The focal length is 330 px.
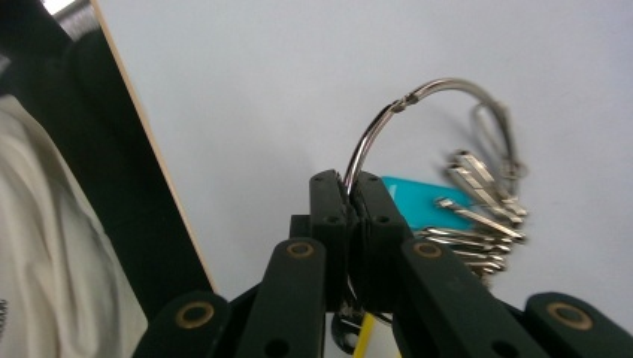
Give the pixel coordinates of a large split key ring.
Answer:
(418, 105)

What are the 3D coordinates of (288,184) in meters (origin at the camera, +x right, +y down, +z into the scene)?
(-0.013, 0.003, 0.161)

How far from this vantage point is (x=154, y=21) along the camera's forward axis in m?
0.188

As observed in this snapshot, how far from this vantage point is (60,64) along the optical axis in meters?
0.317

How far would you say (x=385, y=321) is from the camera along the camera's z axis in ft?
0.390

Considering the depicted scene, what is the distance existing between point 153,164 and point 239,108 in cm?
13.8

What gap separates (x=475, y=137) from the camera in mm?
148

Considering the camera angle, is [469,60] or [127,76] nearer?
[469,60]

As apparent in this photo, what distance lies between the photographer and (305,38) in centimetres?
17.0

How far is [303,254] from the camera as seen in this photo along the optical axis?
0.071 metres

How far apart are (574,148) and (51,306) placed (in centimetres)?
33.5

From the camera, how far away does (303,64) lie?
0.168 meters

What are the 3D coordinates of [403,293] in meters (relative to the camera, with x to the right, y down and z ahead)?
(0.020, 0.026, 0.074)

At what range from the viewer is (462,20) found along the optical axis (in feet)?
0.515

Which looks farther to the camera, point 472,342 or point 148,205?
point 148,205

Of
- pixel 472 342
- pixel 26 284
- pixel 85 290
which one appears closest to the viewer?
pixel 472 342

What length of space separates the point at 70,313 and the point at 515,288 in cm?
28.7

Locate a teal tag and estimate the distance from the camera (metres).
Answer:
(406,202), 0.145 metres

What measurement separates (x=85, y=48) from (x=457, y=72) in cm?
33.8
